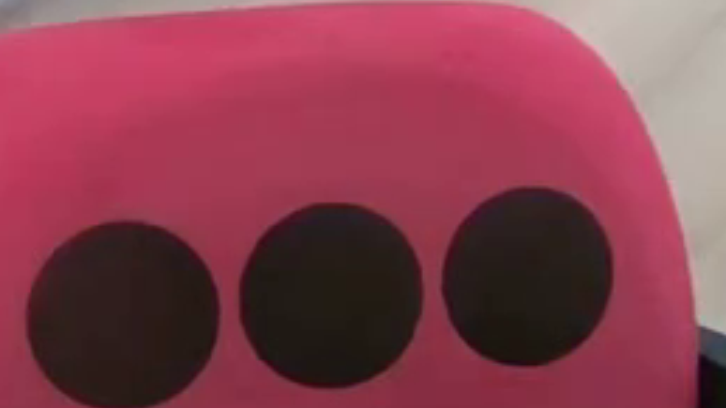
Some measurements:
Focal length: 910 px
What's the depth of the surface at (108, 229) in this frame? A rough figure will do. Around 7 centimeters.
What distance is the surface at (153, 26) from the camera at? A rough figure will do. Depth: 8 centimeters.
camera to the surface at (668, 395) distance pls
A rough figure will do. Roughly 9 centimeters from the viewpoint.
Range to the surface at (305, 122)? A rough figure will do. I'd estimate 8 centimeters.
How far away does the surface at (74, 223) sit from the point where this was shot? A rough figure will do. Close to 7 centimeters.
